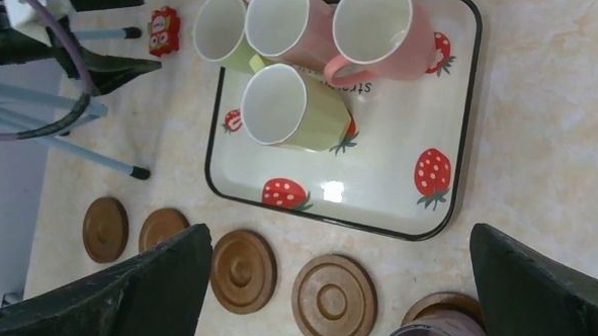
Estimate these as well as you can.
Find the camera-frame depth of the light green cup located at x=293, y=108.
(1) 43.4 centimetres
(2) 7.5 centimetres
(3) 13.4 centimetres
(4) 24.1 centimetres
1
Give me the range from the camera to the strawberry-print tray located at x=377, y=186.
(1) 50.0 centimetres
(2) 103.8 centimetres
1
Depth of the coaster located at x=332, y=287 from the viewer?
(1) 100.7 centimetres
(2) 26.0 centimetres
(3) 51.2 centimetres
3
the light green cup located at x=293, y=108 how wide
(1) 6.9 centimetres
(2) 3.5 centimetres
1
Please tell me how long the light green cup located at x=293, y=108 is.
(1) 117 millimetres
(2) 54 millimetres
1
